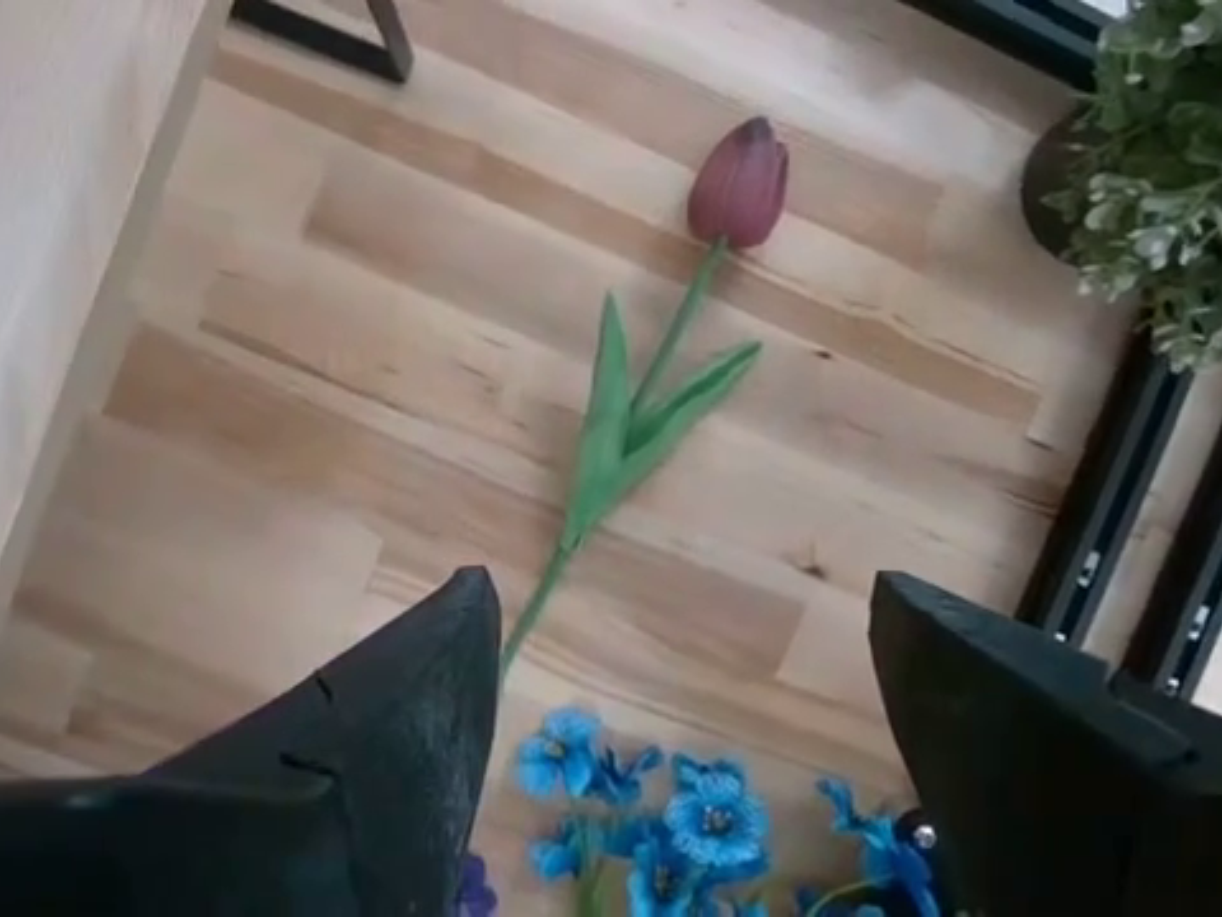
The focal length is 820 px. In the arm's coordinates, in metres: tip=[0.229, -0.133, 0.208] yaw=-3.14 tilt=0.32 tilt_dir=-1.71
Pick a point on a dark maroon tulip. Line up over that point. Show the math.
Dark maroon tulip: at (739, 192)
Going straight down, the gripper lands at: (622, 477)
Offset right in the picture ≈ 0.042 m
Offset up in the picture ≈ 0.108 m
Picture right, in the arm's axes = (cos(yaw), sin(yaw)) = (cos(-3.14), sin(-3.14)) = (-1.000, -0.002)
Picture up, in the arm's axes = (-sin(yaw), cos(yaw)) = (0.002, -1.000)
Move = offset right · picture right + offset up · picture up = 0.042 · (-1.000, -0.002) + 0.108 · (0.002, -1.000) = (-0.042, -0.108) m
Target = tip + move = (0.229, -0.133) + (-0.042, -0.108) = (0.187, -0.241) m
Length of the move = √((-0.042)² + (-0.108)²) = 0.116 m
Already lined up (within 0.02 m)? 0.116 ≥ 0.02, so no
